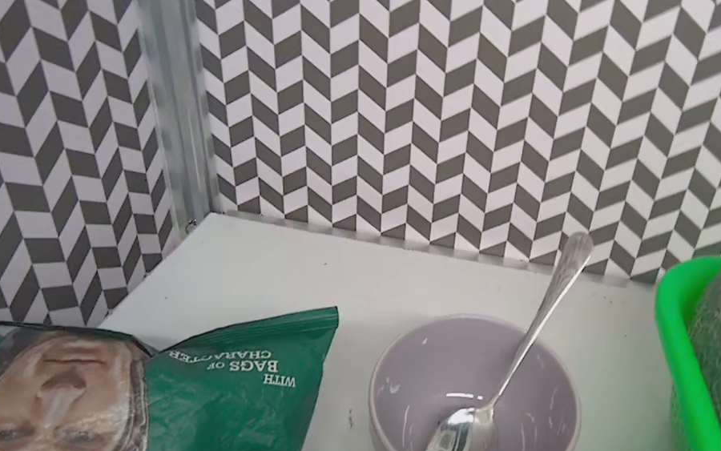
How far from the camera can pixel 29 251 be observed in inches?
16.15

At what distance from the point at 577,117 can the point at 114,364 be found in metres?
0.371

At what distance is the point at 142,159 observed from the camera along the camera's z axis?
0.507 meters

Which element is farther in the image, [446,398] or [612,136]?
[612,136]

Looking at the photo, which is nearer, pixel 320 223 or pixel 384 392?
pixel 384 392

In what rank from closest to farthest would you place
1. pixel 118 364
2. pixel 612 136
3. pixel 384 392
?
pixel 118 364
pixel 384 392
pixel 612 136

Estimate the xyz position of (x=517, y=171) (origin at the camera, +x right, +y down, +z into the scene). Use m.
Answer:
(0.146, -0.047, 0.477)

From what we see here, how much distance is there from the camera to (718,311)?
293 mm

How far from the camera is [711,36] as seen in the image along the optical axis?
0.375m

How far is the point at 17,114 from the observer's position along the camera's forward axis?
1.220 feet

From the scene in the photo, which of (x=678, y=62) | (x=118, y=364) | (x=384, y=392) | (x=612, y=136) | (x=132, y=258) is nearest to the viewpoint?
(x=118, y=364)

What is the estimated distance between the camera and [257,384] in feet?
0.936

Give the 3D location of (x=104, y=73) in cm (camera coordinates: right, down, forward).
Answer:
(-19.8, -11.4, 43.6)

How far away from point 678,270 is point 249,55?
0.377 meters

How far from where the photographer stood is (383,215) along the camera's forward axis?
0.539 m

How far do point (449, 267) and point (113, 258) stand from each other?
0.297 m

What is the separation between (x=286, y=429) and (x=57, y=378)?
4.13 inches

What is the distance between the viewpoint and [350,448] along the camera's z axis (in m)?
0.357

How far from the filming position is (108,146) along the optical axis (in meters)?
0.461

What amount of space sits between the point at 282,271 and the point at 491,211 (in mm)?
202

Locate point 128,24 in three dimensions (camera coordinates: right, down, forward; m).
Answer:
(-0.186, -0.155, 0.446)

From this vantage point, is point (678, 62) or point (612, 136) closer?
point (678, 62)

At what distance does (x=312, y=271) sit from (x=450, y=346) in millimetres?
171
